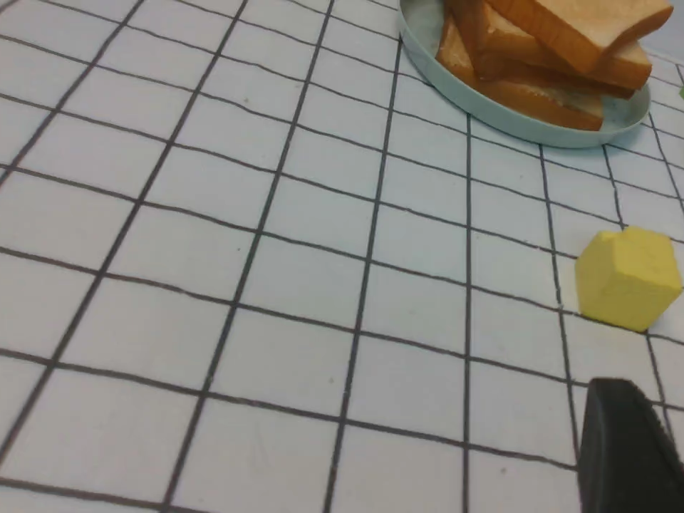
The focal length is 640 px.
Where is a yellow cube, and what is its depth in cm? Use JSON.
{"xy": [627, 278], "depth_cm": 29.0}
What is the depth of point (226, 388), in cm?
22.0
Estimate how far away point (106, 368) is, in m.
0.205
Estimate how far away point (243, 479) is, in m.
0.203
